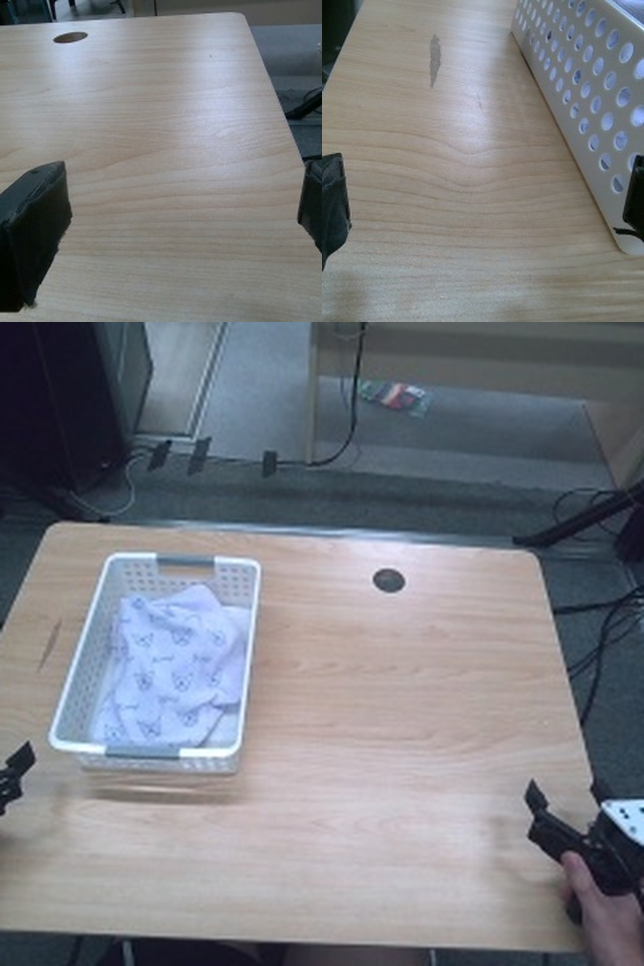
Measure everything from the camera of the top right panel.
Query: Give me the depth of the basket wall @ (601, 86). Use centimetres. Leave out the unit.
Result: 16
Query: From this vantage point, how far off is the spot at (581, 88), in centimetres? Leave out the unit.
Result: 18
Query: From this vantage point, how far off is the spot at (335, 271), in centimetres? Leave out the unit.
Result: 11
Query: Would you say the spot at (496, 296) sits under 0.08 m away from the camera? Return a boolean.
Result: False
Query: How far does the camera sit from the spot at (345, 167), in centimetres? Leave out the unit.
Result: 14
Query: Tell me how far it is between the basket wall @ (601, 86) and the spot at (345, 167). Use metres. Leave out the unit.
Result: 0.14
